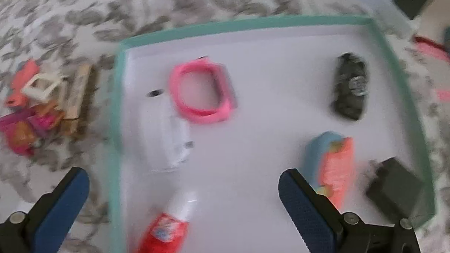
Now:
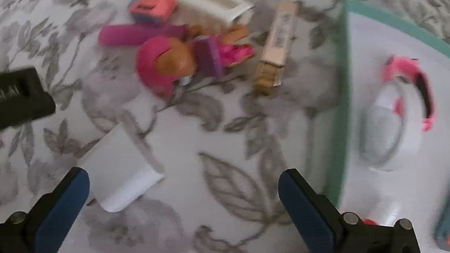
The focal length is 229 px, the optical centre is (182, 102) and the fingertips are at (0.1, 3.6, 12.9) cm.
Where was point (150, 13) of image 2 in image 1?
[13, 105]
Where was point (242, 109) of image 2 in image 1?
[69, 152]
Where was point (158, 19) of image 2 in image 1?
[19, 107]
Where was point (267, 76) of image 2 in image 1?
[68, 128]
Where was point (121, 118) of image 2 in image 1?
[15, 176]
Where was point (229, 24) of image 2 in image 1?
[43, 101]
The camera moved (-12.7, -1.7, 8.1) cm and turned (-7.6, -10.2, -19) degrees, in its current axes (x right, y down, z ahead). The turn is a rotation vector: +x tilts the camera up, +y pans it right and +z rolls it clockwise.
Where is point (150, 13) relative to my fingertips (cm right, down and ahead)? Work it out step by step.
Same point in image 1: (13, 105)
Lens distortion: too large to triangulate
Estimated depth ~ 17.7 cm
Right of the camera ~ -2.6 cm
Down from the camera ~ -7.3 cm
From the fingertips = (right, down, depth) - fingertips = (-2.6, -7.3, 17.7) - (0.1, 3.6, 12.9) = (-2.7, -10.9, 4.8) cm
Between the fingers? no
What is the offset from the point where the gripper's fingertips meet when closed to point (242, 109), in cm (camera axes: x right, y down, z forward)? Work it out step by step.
Same point in image 1: (69, 152)
Lens distortion: too large to triangulate
Estimated depth ~ 15.4 cm
Right of the camera ~ 4.2 cm
Down from the camera ~ 0.5 cm
From the fingertips = (right, down, depth) - fingertips = (4.2, 0.5, 15.4) - (0.1, 3.6, 12.9) = (4.1, -3.1, 2.5) cm
Between the fingers? no
